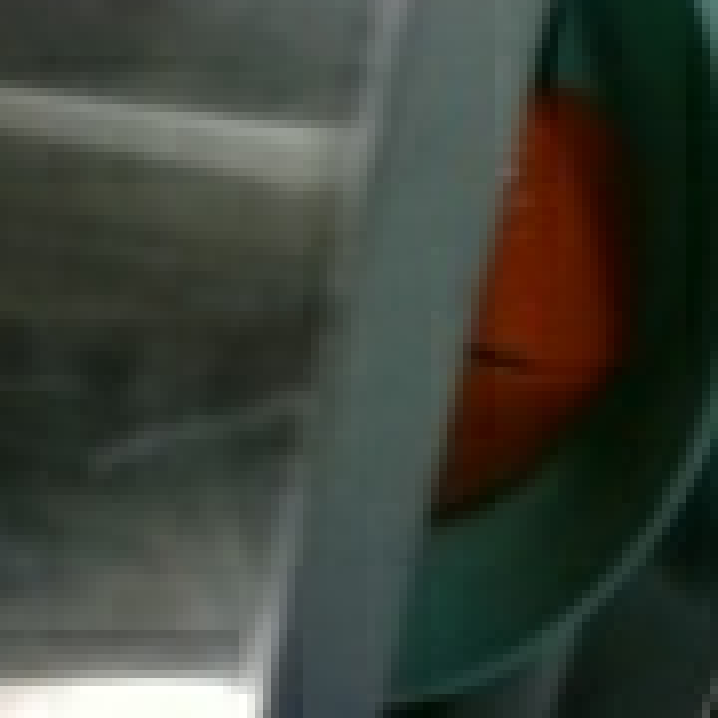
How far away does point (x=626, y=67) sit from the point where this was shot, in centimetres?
Roughly 14.8 centimetres.
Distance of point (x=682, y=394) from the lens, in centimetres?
Roughly 13.9 centimetres.
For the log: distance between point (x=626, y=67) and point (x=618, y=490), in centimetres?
Roughly 5.1 centimetres.
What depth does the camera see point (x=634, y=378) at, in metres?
Roughly 0.152 metres.
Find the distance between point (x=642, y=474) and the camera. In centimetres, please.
Roughly 14.2 centimetres.
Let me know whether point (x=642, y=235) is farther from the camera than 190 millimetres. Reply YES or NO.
NO.
